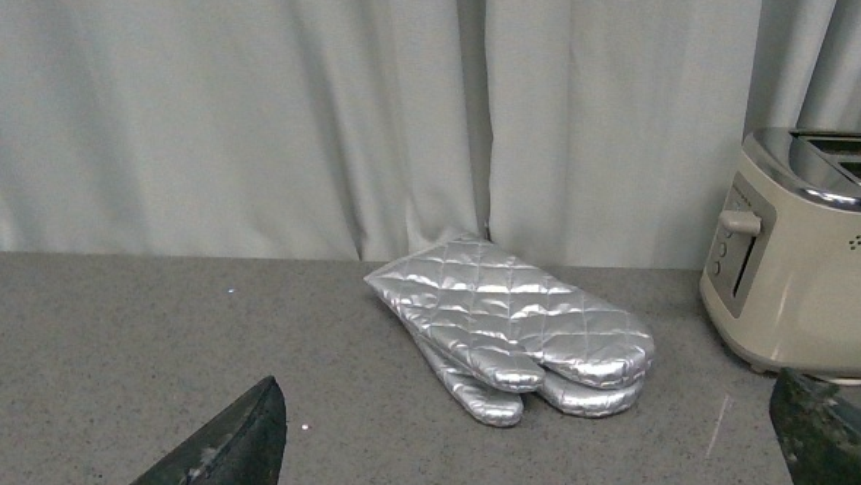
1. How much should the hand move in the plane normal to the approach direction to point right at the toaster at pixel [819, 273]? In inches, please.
You'd move 10.6 in to the right and 6.1 in down.
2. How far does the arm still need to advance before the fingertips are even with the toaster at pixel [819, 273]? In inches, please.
Around 12.7 in to go.
